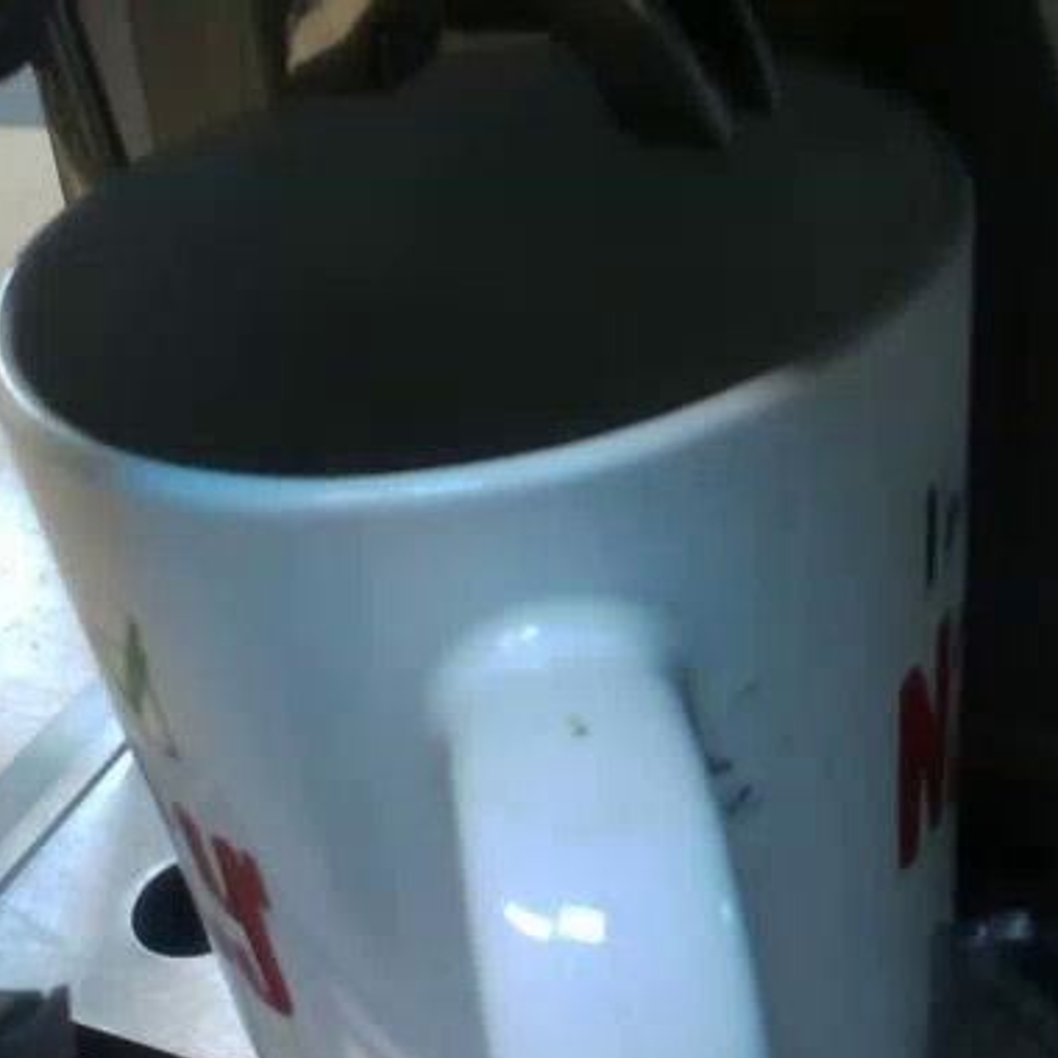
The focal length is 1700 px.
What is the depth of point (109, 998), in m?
0.208
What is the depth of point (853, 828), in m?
0.142
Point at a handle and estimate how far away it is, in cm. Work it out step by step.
Pixel: (613, 948)
Opposite edges: (481, 999), (748, 959)
Size in the image = √((748 − 481)² + (999 − 959)²) = 270 px
Real size ≈ 1.5 cm
Distance from the camera = focal length × real size ÷ size in the image = 1700 × 1.5 ÷ 270 = 9.4 cm
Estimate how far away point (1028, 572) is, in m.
0.199
